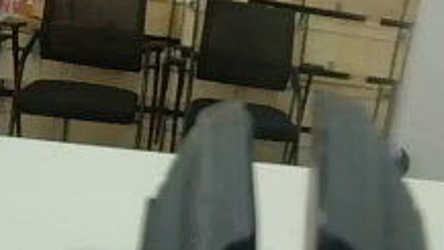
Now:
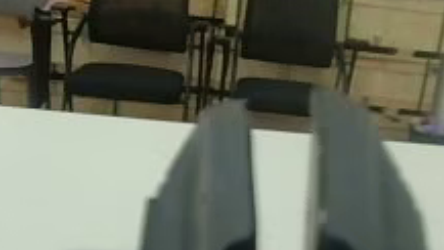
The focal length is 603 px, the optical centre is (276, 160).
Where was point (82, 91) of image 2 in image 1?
[32, 108]
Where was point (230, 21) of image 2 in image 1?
[186, 42]
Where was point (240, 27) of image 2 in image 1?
[196, 48]
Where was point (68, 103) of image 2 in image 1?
[16, 120]
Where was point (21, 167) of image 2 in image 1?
out of view
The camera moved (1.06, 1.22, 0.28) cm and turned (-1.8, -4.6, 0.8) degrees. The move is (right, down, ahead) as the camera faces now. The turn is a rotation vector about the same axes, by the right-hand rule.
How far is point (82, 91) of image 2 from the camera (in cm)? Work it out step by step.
Match in image 1: (32, 108)
Lens distortion: small
Without the rotation = (32, 108) rotated by (1.8, 4.6, -0.8) degrees = (85, 94)
Parallax in x = 85 - 82 = 3 px, too small to triangulate
Depth by eye ≈ 250.6 cm
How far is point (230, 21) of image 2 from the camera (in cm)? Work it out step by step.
Match in image 1: (186, 42)
Lens distortion: small
Without the rotation = (186, 42) rotated by (1.8, 4.6, -0.8) degrees = (233, 24)
Parallax in x = 233 - 230 = 3 px, too small to triangulate
Depth by eye ≈ 293.5 cm
